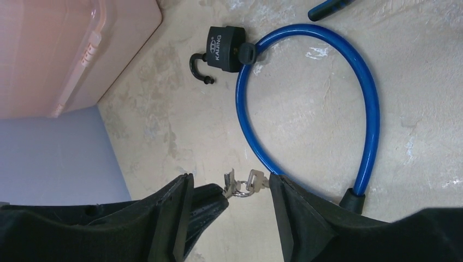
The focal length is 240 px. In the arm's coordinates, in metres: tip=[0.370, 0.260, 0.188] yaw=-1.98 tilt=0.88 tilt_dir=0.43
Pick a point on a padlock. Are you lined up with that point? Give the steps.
Padlock: pixel (223, 48)
Going straight down, the gripper lands at: (332, 142)
Offset right in the picture ≈ -0.131 m
Offset up in the picture ≈ 0.111 m
Picture right, in the arm's axes = (cos(yaw), sin(yaw)) = (cos(-1.98), sin(-1.98)) = (-0.398, -0.917)
Picture up, in the arm's axes = (-sin(yaw), cos(yaw)) = (0.917, -0.398)
Move = offset right * picture right + offset up * picture up = -0.131 * (-0.398, -0.917) + 0.111 * (0.917, -0.398) = (0.154, 0.076) m
New position = tip + move = (0.370, 0.260) + (0.154, 0.076) = (0.524, 0.336) m
Length of the move = sqrt(0.154^2 + 0.076^2) = 0.172 m
Lined up (within 0.02 m)? 0.172 >= 0.02, so no
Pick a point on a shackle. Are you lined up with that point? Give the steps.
Shackle: pixel (197, 65)
Going straight down, the gripper lands at: (332, 142)
Offset right in the picture ≈ -0.214 m
Offset up in the picture ≈ 0.098 m
Picture right, in the arm's axes = (cos(yaw), sin(yaw)) = (cos(-1.98), sin(-1.98)) = (-0.398, -0.917)
Picture up, in the arm's axes = (-sin(yaw), cos(yaw)) = (0.917, -0.398)
Move = offset right * picture right + offset up * picture up = -0.214 * (-0.398, -0.917) + 0.098 * (0.917, -0.398) = (0.175, 0.157) m
New position = tip + move = (0.370, 0.260) + (0.175, 0.157) = (0.545, 0.417) m
Length of the move = sqrt(0.175^2 + 0.157^2) = 0.235 m
Lined up (within 0.02 m)? 0.235 >= 0.02, so no
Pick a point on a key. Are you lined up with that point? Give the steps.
Key: pixel (247, 53)
Going straight down, the gripper lands at: (332, 142)
Offset right in the picture ≈ -0.101 m
Offset up in the picture ≈ 0.104 m
Picture right, in the arm's axes = (cos(yaw), sin(yaw)) = (cos(-1.98), sin(-1.98)) = (-0.398, -0.917)
Picture up, in the arm's axes = (-sin(yaw), cos(yaw)) = (0.917, -0.398)
Move = offset right * picture right + offset up * picture up = -0.101 * (-0.398, -0.917) + 0.104 * (0.917, -0.398) = (0.136, 0.051) m
New position = tip + move = (0.370, 0.260) + (0.136, 0.051) = (0.506, 0.311) m
Length of the move = sqrt(0.136^2 + 0.051^2) = 0.145 m
Lined up (within 0.02 m)? 0.145 >= 0.02, so no
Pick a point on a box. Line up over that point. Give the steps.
Box: pixel (65, 49)
Going straight down, the gripper lands at: (332, 142)
Offset right in the picture ≈ -0.342 m
Offset up in the picture ≈ 0.120 m
Picture right, in the arm's axes = (cos(yaw), sin(yaw)) = (cos(-1.98), sin(-1.98)) = (-0.398, -0.917)
Picture up, in the arm's axes = (-sin(yaw), cos(yaw)) = (0.917, -0.398)
Move = offset right * picture right + offset up * picture up = -0.342 * (-0.398, -0.917) + 0.120 * (0.917, -0.398) = (0.246, 0.266) m
New position = tip + move = (0.370, 0.260) + (0.246, 0.266) = (0.616, 0.526) m
Length of the move = sqrt(0.246^2 + 0.266^2) = 0.362 m
Lined up to begin with (within 0.02 m)? 0.362 >= 0.02, so no
